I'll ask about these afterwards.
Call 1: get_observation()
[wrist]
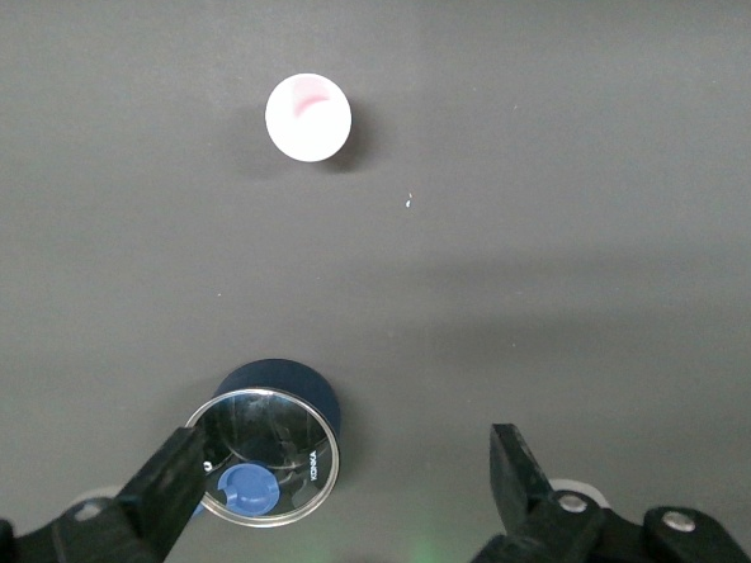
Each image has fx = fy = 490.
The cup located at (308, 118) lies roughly 382 mm from the fingertips.
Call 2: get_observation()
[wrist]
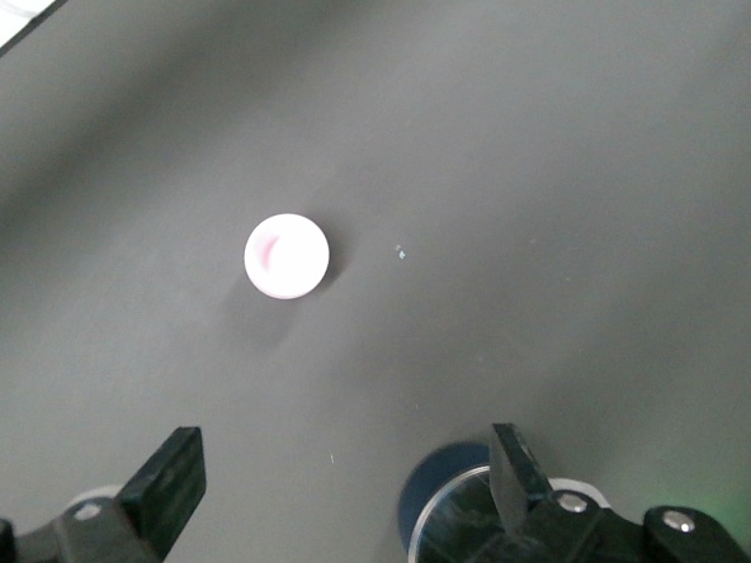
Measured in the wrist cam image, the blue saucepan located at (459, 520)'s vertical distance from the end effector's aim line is 221 mm down.
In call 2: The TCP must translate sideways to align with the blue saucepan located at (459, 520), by 92 mm right.
